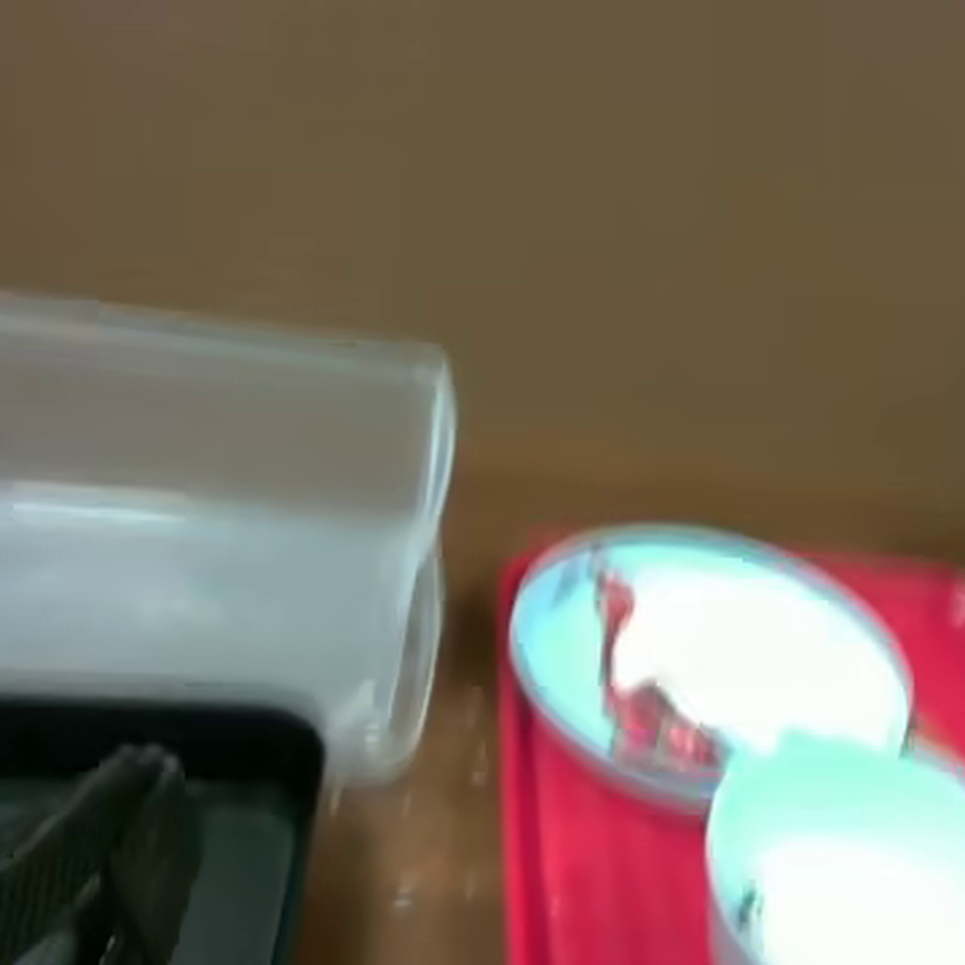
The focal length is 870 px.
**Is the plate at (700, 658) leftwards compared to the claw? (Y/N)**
N

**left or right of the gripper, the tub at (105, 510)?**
left

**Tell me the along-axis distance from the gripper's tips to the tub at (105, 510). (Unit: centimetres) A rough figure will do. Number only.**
32

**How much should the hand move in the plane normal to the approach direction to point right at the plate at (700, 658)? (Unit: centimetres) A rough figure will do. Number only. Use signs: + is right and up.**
[4, -19]

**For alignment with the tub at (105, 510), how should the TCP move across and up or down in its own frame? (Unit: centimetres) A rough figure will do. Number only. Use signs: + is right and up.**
[-26, -14]

